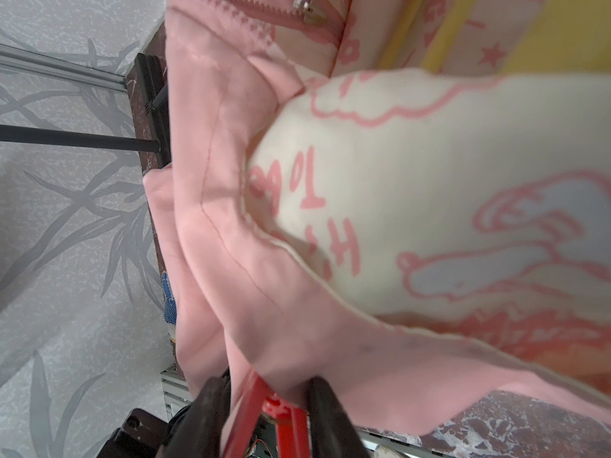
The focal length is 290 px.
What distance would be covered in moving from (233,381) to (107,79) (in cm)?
86.6

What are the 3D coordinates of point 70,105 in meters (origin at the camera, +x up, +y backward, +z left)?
(0.279, -0.624, 0.572)

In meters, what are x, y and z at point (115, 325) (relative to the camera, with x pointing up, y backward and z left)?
(-0.215, -0.635, 0.453)

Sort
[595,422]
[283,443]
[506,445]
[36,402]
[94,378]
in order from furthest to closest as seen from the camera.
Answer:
[94,378] > [36,402] > [506,445] > [595,422] > [283,443]

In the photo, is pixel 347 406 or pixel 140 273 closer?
pixel 347 406

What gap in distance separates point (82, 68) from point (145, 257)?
46.3 cm

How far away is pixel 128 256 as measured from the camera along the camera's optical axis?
26.82 inches

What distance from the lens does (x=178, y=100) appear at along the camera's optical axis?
87 mm

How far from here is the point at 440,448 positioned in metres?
0.33

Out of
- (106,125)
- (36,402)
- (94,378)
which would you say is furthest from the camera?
(106,125)

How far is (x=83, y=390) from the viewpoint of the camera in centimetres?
56.8

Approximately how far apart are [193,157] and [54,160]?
2.432 feet

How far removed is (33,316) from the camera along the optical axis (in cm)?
51.8

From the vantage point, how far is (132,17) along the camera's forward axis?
0.56 metres

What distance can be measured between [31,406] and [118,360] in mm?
165

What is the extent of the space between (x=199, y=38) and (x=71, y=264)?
2.352 feet

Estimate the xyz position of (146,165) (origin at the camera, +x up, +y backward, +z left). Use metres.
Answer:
(0.143, -0.651, 0.385)

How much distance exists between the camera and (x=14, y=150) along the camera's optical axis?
1.737 ft

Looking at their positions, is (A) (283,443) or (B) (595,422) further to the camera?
(B) (595,422)

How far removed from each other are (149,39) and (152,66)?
99 mm

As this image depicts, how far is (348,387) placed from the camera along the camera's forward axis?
113 mm

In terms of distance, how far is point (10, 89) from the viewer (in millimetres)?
536

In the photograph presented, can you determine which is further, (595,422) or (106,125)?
(106,125)
